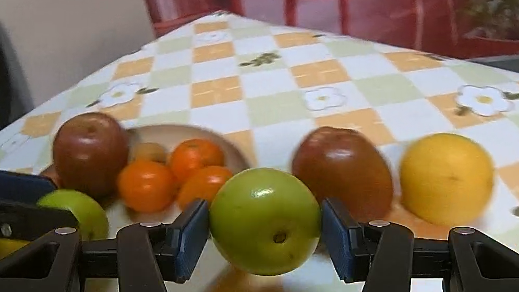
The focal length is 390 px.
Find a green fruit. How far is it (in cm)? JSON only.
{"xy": [264, 215], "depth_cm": 13.5}
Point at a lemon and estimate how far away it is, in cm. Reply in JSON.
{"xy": [446, 173], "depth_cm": 19.1}
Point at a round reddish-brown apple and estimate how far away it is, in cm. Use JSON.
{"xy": [90, 149], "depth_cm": 25.6}
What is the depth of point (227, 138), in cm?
33.5
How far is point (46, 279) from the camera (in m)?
0.06
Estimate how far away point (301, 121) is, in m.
0.34
